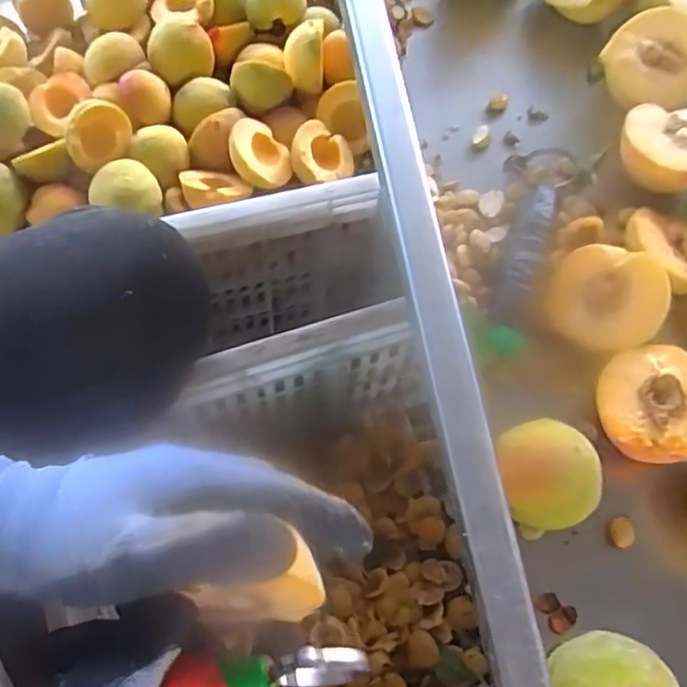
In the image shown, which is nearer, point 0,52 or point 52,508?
point 52,508

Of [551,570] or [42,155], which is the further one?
[42,155]

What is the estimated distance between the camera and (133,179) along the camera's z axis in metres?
0.568

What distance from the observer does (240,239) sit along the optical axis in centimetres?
60.6

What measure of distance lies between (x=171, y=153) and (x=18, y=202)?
141mm

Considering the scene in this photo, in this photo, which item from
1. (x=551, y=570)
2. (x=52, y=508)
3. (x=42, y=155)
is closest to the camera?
(x=52, y=508)

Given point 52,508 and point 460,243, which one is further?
point 460,243

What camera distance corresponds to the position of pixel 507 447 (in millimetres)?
333

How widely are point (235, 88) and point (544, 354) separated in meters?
0.425

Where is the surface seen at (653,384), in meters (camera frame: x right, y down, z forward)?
(0.157, 0.023, 0.348)

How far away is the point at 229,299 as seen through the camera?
70.8 cm

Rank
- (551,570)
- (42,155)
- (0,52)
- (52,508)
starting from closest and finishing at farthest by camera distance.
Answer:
1. (52,508)
2. (551,570)
3. (42,155)
4. (0,52)

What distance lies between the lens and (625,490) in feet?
1.224

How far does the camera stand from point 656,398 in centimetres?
34.4

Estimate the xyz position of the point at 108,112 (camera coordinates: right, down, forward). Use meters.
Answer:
(-0.203, -0.194, 0.569)

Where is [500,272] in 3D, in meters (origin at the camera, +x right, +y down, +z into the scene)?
(0.086, -0.037, 0.381)

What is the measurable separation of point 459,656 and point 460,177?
485 mm

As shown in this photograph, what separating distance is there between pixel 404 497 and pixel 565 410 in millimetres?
397

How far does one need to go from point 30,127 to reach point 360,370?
1.226 ft

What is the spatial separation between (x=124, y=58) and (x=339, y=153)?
0.721 ft

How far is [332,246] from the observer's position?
26.20 inches

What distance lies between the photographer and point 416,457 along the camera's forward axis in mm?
758

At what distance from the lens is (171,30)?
0.651m
